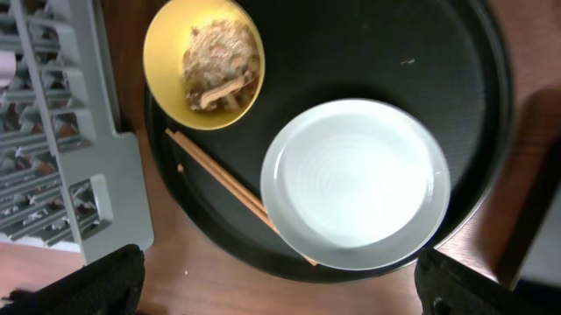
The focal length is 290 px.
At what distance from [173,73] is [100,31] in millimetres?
98

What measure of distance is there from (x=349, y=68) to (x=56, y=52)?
281 millimetres

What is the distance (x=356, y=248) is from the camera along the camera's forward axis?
1.055 feet

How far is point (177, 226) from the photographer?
1.252 feet

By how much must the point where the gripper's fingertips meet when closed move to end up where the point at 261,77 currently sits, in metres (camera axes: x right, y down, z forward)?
(-0.015, -0.107, 0.163)

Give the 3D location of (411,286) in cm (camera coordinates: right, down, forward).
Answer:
(15.4, 15.0, 32.5)

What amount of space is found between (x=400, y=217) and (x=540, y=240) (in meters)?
0.129

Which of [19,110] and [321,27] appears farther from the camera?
[19,110]

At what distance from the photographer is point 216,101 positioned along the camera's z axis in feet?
0.961

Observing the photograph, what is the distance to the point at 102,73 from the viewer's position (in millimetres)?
303

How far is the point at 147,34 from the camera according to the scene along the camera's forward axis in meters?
0.267

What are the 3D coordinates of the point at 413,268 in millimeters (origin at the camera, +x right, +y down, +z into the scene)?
(153, 126, 319)

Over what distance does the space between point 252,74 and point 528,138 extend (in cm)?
26.5

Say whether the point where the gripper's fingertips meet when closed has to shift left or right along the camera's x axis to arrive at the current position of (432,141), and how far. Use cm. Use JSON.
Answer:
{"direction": "right", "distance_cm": 14.2}

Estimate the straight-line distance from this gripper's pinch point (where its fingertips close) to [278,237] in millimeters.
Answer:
261

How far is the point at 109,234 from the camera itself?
0.327 m

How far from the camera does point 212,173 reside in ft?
1.107

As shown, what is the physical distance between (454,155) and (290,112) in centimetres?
16.7

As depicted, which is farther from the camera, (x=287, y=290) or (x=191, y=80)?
(x=287, y=290)

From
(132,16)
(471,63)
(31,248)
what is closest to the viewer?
(471,63)

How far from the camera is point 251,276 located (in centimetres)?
37.5

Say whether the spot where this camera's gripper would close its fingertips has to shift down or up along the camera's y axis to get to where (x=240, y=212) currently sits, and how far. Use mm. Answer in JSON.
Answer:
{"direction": "down", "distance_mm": 34}

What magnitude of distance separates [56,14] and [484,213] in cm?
45.9

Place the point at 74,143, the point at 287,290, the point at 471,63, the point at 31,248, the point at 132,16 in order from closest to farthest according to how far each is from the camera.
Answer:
the point at 471,63
the point at 74,143
the point at 132,16
the point at 287,290
the point at 31,248

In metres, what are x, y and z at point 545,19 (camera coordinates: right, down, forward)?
(0.224, -0.115, 0.237)

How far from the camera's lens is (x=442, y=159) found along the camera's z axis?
0.869ft

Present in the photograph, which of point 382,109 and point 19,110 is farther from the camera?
point 19,110
